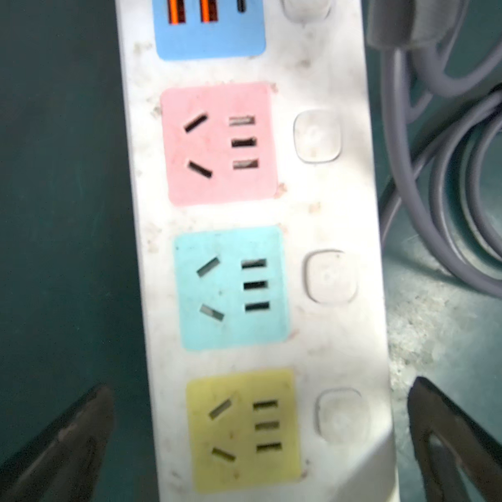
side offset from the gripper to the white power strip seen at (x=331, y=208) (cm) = right by 2.5
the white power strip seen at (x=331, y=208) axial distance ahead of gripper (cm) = 2.0
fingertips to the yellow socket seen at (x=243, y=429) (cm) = 1.0
